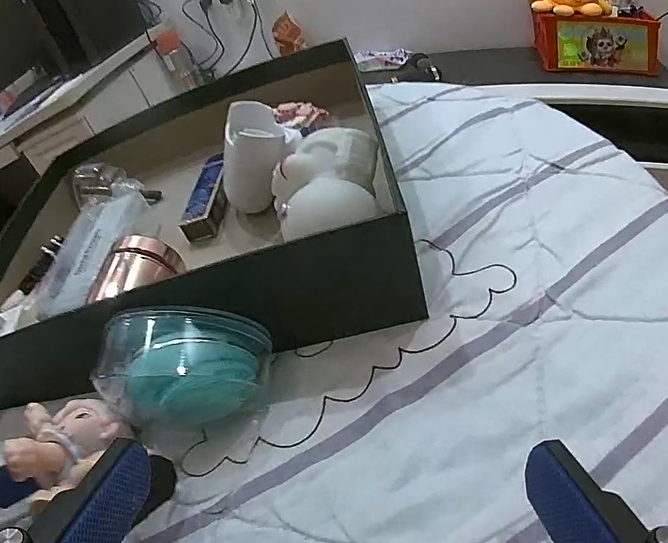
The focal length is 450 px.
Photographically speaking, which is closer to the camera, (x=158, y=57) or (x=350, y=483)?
(x=350, y=483)

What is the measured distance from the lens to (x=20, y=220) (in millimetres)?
287

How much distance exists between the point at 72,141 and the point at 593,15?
1.31 m

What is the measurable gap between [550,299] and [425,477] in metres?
0.09

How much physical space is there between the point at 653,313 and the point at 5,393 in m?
0.33

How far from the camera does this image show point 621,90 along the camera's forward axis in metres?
0.83

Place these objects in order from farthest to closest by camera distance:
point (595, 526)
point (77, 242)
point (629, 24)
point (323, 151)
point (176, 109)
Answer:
point (629, 24)
point (176, 109)
point (77, 242)
point (323, 151)
point (595, 526)

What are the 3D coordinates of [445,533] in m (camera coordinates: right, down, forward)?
(0.034, 0.078, 0.116)

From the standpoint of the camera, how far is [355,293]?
16.5cm

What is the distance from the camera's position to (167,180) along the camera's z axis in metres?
0.33

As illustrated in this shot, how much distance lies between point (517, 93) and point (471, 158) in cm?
81.9

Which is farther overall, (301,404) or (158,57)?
(158,57)

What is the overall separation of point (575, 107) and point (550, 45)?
7.26 inches

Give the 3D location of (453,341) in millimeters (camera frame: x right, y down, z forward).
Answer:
(45, 26, 165)

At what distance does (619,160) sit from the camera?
8.33 inches

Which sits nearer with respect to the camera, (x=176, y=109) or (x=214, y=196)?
(x=214, y=196)

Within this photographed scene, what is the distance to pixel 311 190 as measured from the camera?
0.611 ft

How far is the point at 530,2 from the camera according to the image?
902mm

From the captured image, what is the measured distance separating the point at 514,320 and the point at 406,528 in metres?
0.09

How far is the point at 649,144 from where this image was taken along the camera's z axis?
0.83 metres

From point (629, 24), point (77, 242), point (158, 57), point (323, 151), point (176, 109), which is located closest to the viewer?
point (323, 151)

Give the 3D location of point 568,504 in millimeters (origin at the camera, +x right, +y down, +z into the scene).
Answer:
(51, 49, 78)

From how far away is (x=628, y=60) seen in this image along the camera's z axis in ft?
2.80
